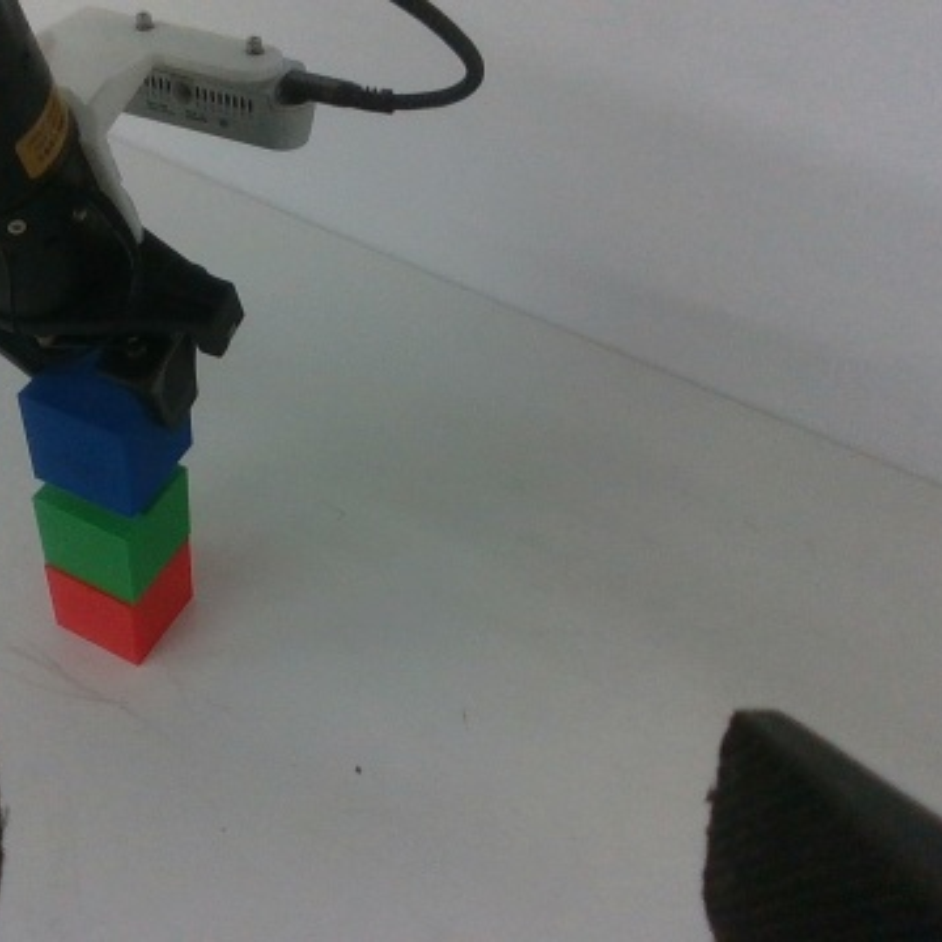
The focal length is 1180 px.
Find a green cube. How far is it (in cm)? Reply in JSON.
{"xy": [105, 548], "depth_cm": 52.2}
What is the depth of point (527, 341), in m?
0.75
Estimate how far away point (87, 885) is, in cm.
51.6
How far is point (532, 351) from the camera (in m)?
0.74
